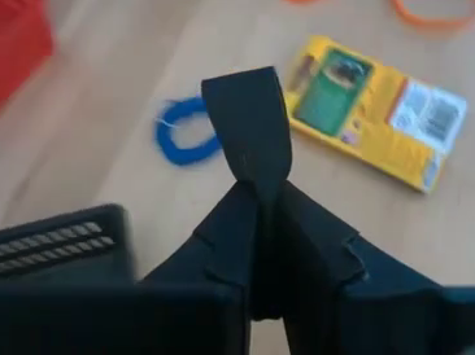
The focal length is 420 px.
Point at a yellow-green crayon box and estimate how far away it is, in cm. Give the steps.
Position in the image: (380, 122)
Edges: (291, 73), (449, 149)
Span in pixels = sqrt((449 - 291)^2 + (149 - 73)^2) = 175 px
Physical span ≈ 11.1 cm
Distance = focal length * physical span / span in pixels = 420 * 11.1 / 175 = 26.6 cm
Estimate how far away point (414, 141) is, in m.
0.27
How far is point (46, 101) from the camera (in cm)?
30.3
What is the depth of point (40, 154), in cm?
28.8
